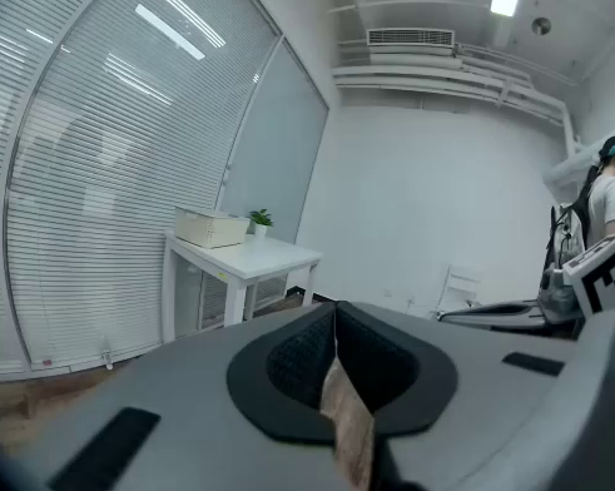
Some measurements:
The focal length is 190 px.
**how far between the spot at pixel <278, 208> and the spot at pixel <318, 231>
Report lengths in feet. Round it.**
2 feet

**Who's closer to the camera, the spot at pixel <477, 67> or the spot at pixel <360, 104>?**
the spot at pixel <477, 67>

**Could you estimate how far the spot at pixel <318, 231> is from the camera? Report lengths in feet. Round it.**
7 feet

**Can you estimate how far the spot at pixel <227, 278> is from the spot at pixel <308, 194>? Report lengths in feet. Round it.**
5 feet

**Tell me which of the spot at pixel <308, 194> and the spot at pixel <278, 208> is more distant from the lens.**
the spot at pixel <308, 194>

